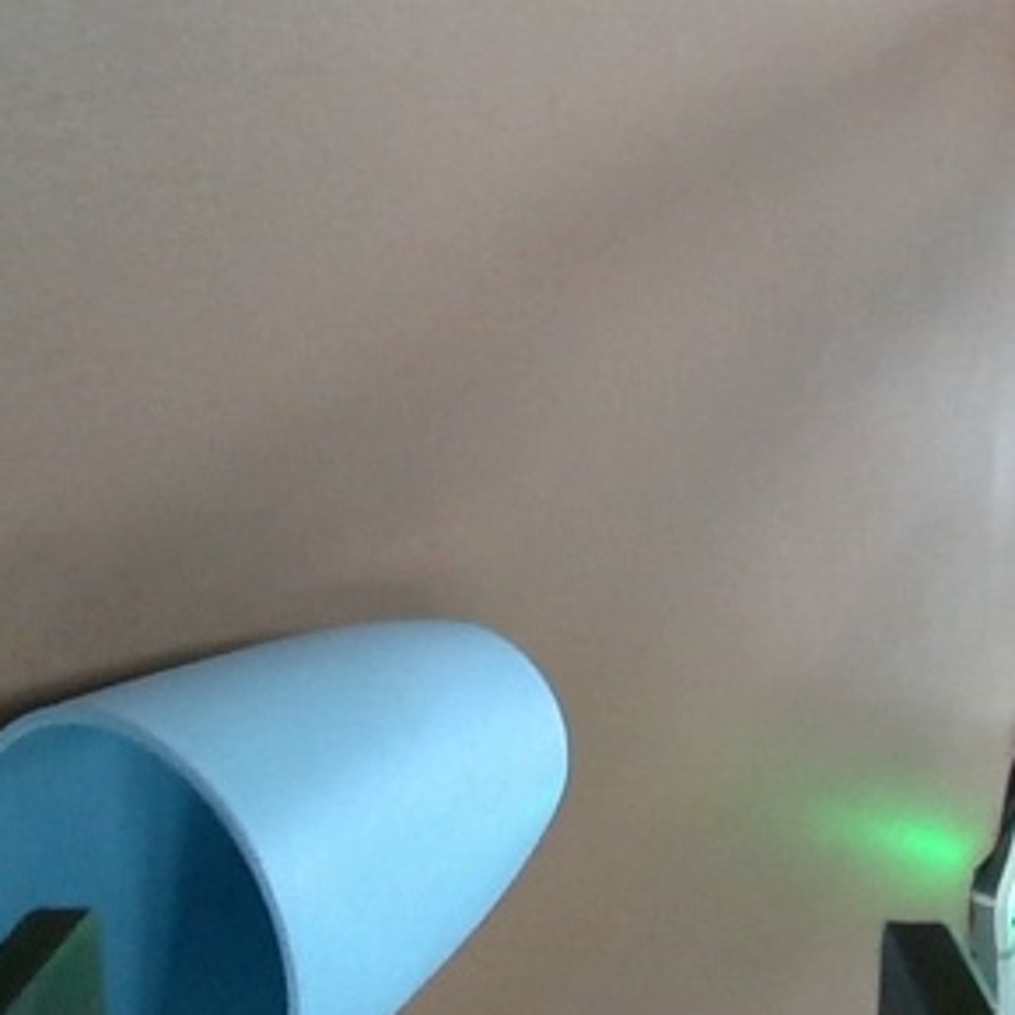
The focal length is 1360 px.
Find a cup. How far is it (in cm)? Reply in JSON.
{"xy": [292, 820], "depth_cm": 20.9}
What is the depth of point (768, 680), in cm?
51.5
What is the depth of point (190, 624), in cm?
27.2
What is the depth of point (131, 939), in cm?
25.2
